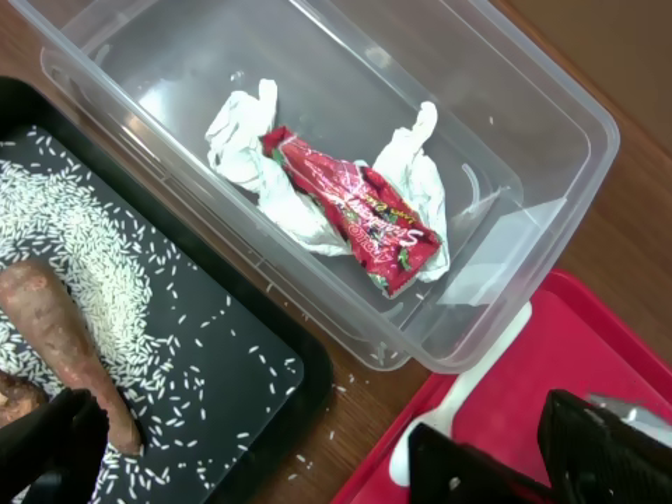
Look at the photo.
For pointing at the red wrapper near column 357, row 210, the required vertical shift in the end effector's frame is down.
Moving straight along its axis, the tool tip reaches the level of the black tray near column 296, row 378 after 160 mm.
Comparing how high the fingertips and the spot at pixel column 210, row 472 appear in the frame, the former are higher.
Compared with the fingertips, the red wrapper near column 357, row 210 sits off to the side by 24 mm right.
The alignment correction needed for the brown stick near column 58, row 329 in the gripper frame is 146 mm left and 75 mm down.
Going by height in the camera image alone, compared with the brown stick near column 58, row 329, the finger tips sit lower.
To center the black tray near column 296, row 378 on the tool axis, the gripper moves 17 mm left and 131 mm down.
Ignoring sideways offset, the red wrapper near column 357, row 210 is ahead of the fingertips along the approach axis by 211 mm.
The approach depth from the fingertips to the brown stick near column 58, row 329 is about 135 mm.
